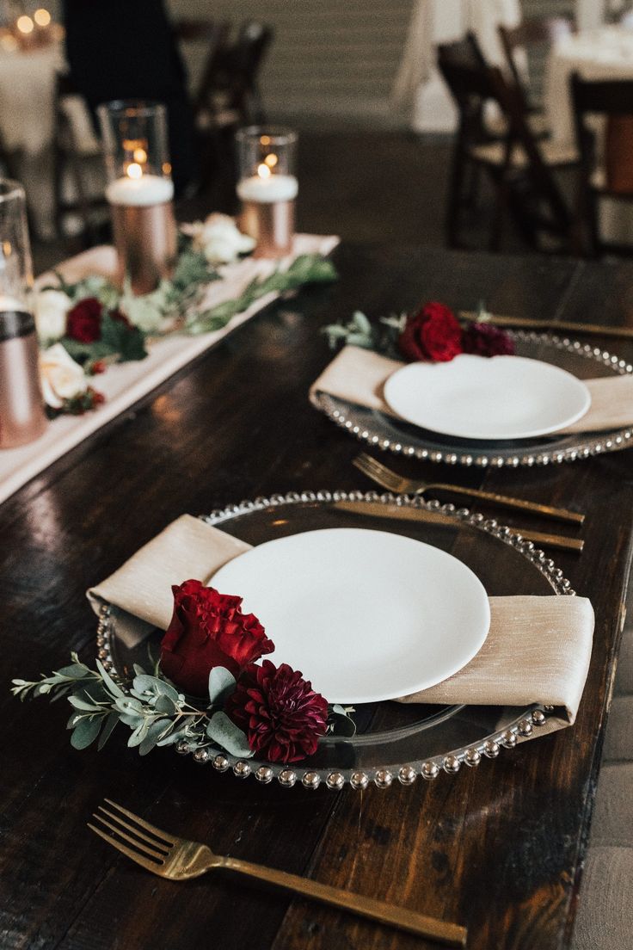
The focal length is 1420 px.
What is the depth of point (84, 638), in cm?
108.0
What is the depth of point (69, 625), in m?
1.095
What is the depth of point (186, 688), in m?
0.959
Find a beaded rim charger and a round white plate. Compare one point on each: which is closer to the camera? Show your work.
Beaded rim charger: pixel (385, 768), depth ≈ 90.4 cm
Round white plate: pixel (360, 610), depth ≈ 105.5 cm
Depths: 90.4 < 105.5
Answer: beaded rim charger
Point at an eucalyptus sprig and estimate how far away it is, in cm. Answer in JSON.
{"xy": [151, 710], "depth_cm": 93.8}
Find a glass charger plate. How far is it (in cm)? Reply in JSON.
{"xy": [385, 723], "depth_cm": 94.8}
